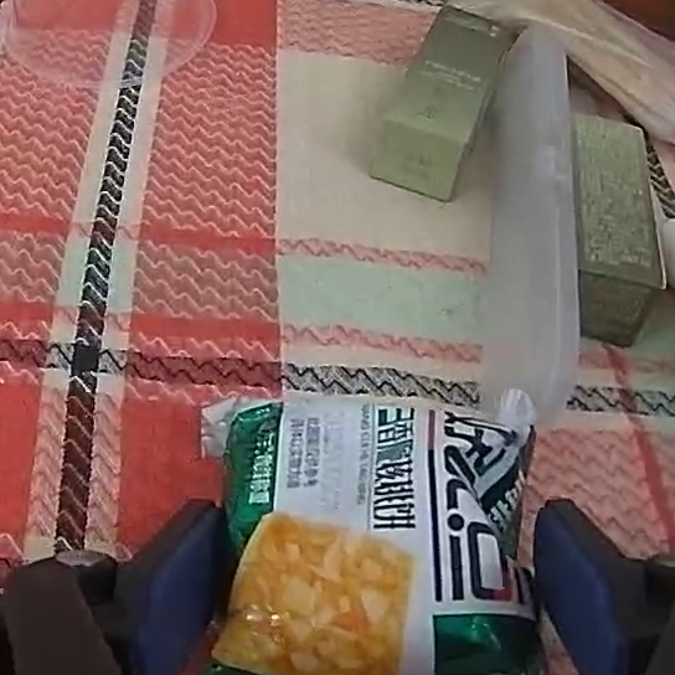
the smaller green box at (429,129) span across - 1 in
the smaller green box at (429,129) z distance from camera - 9 in
